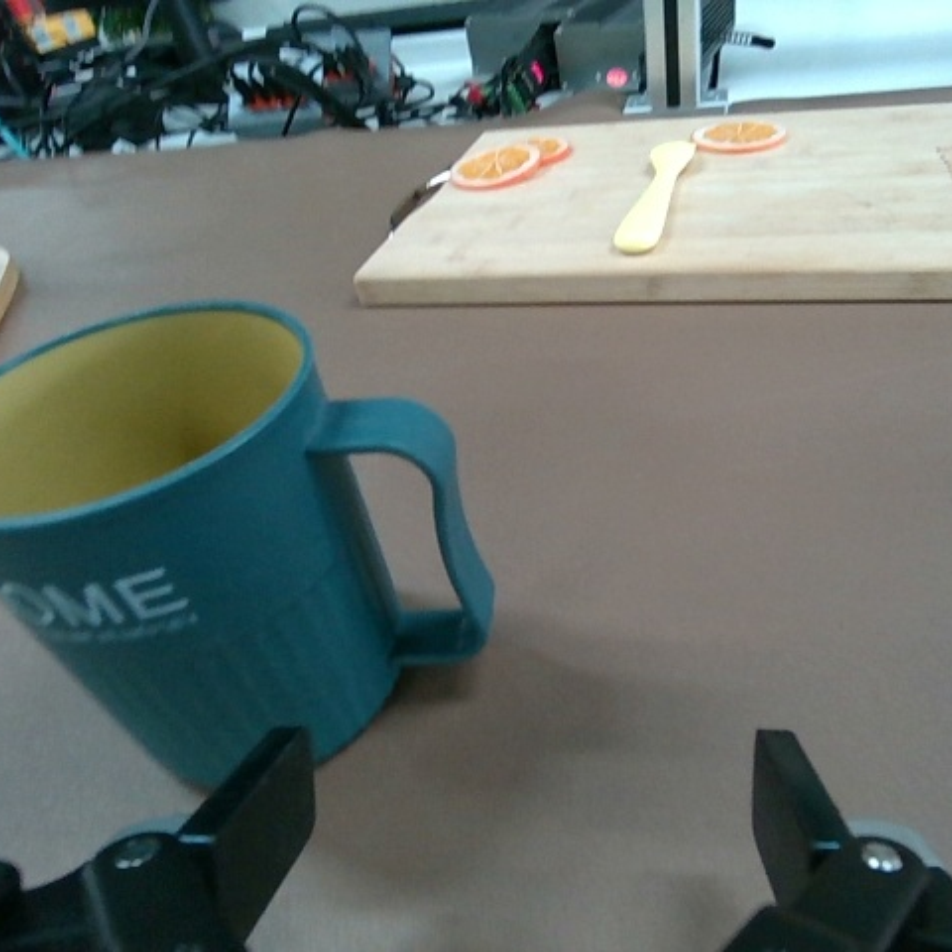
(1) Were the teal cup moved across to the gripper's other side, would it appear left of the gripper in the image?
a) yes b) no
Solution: b) no
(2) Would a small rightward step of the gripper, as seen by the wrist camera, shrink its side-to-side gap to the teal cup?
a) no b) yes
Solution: a) no
